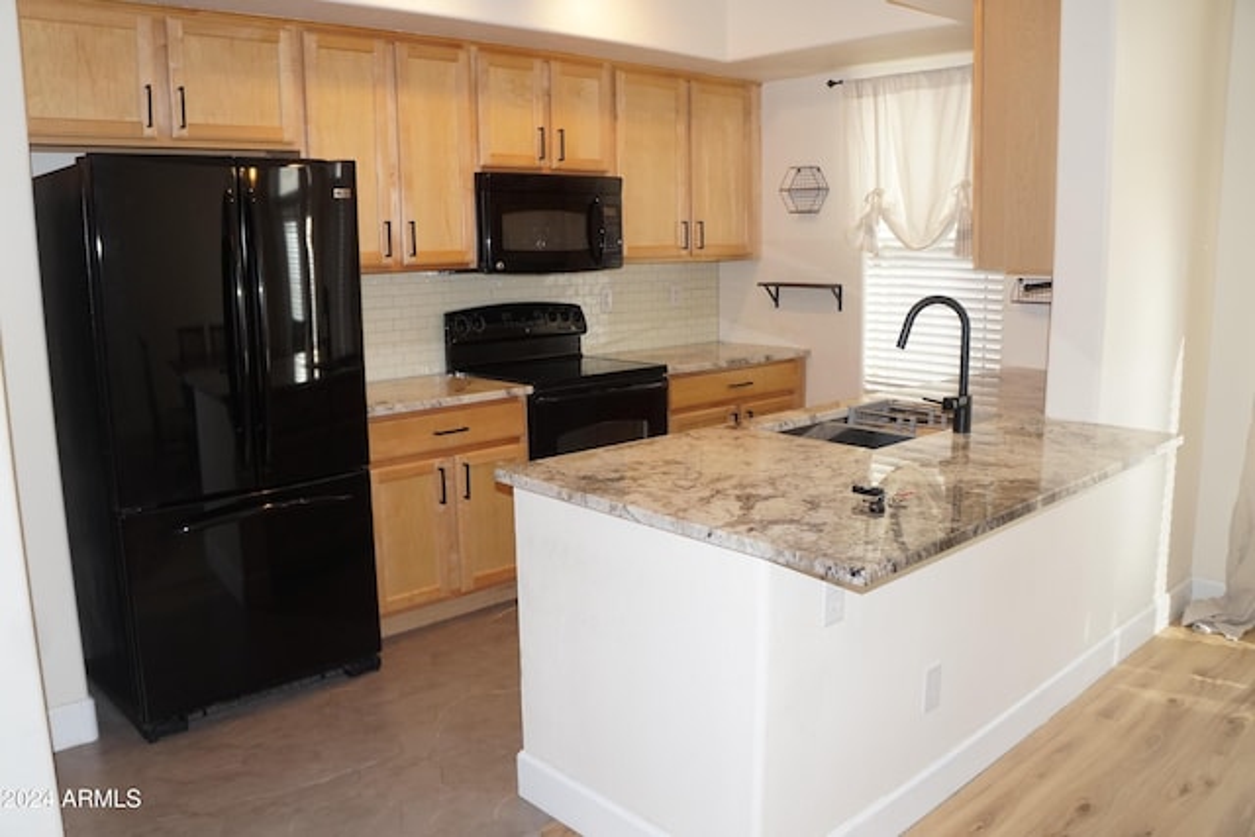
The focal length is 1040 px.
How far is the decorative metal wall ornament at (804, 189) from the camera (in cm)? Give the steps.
Edges: (778, 190), (829, 190)
Physical size ≈ 25.6 cm
Size in pixels = 829 − 778 = 51 px
Distance from the camera = focal length × physical size ÷ size in pixels = 1040 × 25.6 ÷ 51 = 522.0 cm
